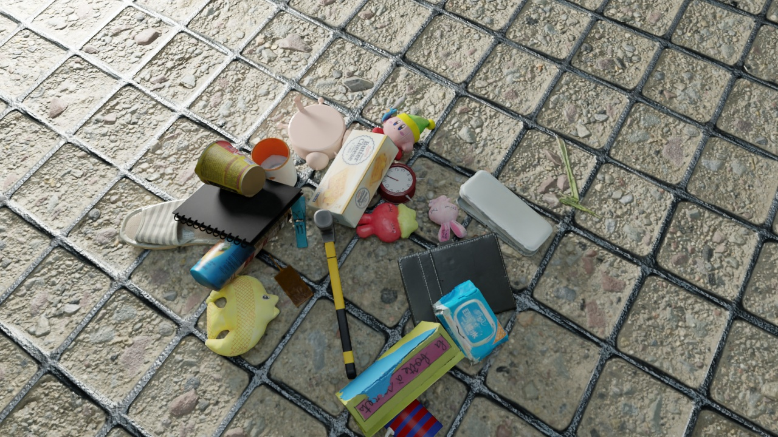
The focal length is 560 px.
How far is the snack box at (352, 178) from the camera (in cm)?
119.3
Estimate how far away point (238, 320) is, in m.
1.062
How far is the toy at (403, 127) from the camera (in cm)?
127.4
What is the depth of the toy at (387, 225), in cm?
118.1
